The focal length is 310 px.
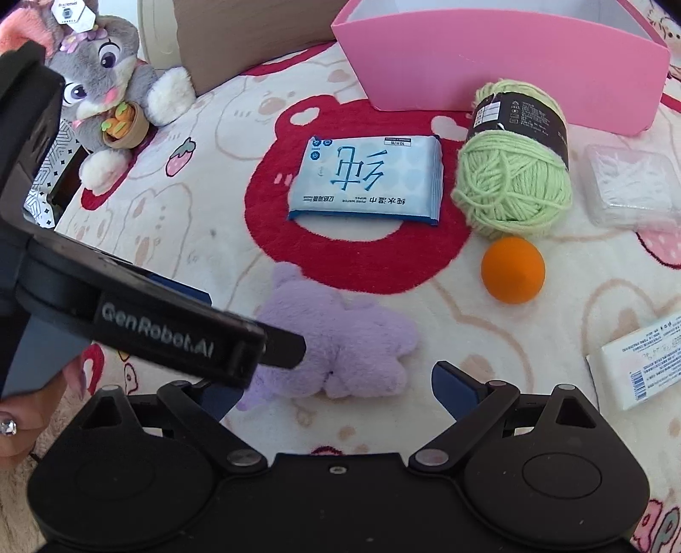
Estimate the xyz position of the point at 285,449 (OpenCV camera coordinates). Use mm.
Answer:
(-35, 102, 191)

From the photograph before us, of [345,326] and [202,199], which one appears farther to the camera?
[202,199]

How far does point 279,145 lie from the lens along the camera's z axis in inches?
12.26

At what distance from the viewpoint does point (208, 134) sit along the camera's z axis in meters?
0.387

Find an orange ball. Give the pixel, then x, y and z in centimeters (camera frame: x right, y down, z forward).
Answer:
(513, 270), at (9.6, -1.4, 15.7)

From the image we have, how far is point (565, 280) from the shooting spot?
164 mm

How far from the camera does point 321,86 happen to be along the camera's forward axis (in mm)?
331

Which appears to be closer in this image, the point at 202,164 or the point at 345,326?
the point at 345,326

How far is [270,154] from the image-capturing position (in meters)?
0.310

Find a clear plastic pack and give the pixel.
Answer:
[629,187]

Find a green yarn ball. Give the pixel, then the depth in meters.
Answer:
(510,182), 0.145 meters

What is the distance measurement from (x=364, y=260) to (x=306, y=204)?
66mm

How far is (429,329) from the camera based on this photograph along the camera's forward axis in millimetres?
187

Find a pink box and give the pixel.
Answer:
(502, 64)

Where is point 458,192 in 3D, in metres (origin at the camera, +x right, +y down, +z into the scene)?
(0.069, -0.060, 0.169)

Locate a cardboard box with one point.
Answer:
(255, 38)

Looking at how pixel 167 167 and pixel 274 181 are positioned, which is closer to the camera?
pixel 274 181

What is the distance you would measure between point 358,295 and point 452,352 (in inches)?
2.90

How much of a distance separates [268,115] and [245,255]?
0.695 feet

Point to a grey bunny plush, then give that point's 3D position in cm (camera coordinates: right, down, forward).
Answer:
[106, 89], at (-38.4, -34.1, 33.4)

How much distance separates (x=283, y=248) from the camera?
0.833 ft

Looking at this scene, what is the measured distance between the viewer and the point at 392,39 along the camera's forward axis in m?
0.179

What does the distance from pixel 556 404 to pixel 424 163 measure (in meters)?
0.198
